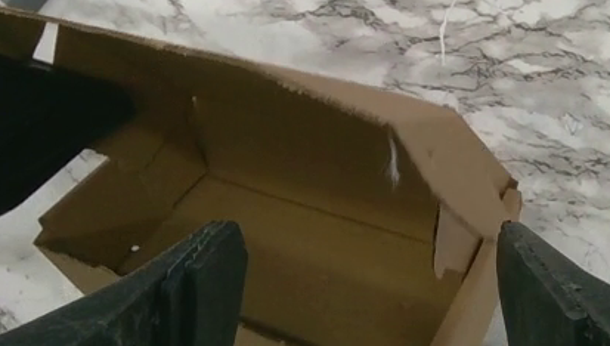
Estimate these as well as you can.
Prompt: camera to the spot at pixel (554, 130) distance pls
[cm] Tell me briefly.
Response: Maybe 30.3 cm.

Prompt: Find the distance between the spot at pixel (93, 340) and the camera. [cm] Tell me briefly.
Response: Close to 8.4 cm.

Prompt: I need to know which is nearer the camera, the spot at pixel (355, 181) or the spot at pixel (590, 317). Answer in a sentence.
Response: The spot at pixel (590, 317) is the nearer one.

Prompt: Can you tell how far the spot at pixel (318, 19) is from the camera, in cm? Tell me briefly.
Response: Somewhere near 36.2 cm.

